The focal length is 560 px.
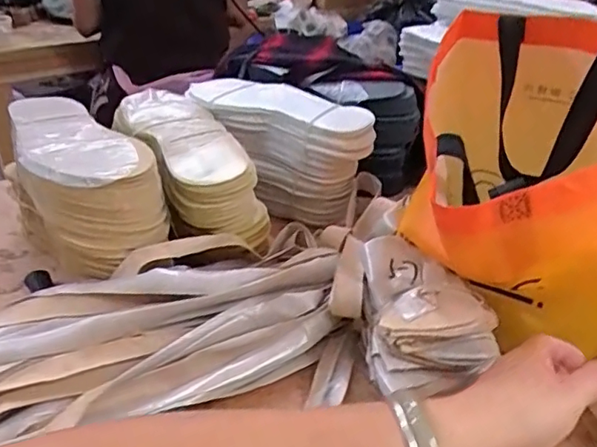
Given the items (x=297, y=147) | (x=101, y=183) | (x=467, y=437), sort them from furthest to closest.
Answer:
(x=297, y=147), (x=101, y=183), (x=467, y=437)

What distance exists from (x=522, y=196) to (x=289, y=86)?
0.443m

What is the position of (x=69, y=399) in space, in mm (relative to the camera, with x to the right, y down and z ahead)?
(-174, 133, 427)

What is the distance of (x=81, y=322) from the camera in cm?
46.9

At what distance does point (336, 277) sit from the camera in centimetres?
53.0

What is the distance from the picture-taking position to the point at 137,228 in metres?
0.525

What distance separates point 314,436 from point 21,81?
1.491 metres

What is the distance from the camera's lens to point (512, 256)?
1.358 ft

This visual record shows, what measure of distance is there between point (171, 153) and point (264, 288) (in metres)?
0.185

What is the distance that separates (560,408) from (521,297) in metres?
0.186

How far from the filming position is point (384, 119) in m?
0.731

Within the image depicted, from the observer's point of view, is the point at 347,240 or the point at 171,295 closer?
the point at 171,295

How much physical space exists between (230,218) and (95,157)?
0.466 ft

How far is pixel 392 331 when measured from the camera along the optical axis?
1.504 ft

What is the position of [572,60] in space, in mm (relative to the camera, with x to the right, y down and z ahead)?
(271, -161, 556)

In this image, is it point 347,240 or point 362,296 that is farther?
point 347,240

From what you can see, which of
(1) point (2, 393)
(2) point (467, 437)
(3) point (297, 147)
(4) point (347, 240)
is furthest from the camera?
(3) point (297, 147)

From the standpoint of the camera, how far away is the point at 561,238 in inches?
15.41

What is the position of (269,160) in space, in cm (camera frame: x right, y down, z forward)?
(-3.6, -7.8, 69.5)

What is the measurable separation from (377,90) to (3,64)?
3.576ft

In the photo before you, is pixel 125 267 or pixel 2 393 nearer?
pixel 2 393

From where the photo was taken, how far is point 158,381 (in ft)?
1.475

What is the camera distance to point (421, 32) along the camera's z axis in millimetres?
947
